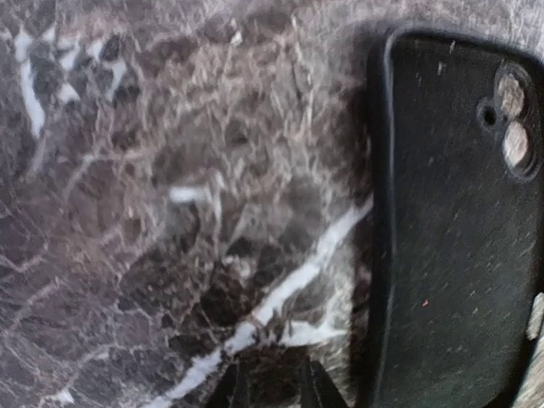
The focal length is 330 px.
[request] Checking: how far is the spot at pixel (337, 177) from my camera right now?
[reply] 3.5 inches
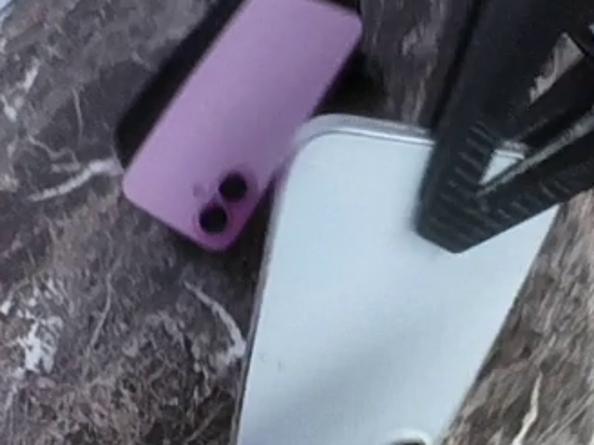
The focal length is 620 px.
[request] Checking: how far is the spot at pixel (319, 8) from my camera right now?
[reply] 12.7 inches
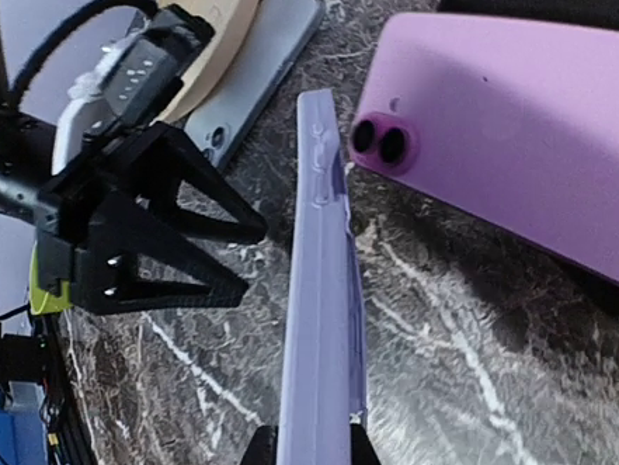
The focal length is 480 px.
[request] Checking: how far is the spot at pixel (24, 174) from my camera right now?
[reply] 8.3 inches
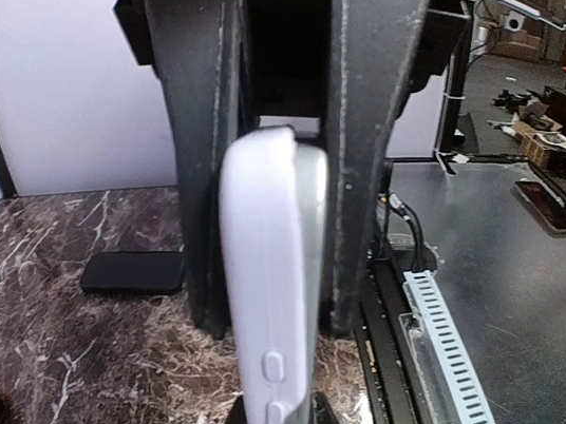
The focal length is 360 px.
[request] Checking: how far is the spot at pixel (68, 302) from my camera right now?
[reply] 16.8 inches
